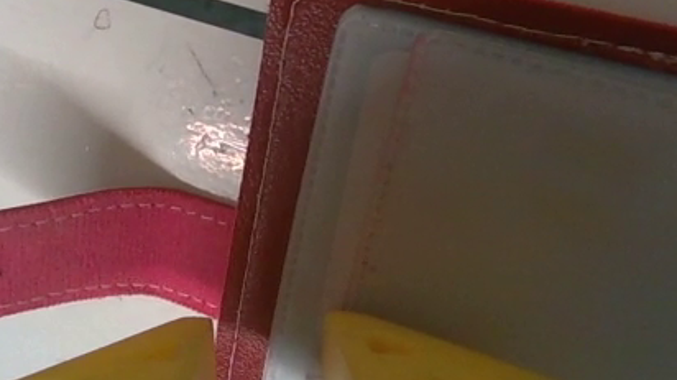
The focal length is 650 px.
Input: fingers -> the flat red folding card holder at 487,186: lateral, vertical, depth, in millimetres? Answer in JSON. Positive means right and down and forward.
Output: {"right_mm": 26, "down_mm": -29, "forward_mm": -2}
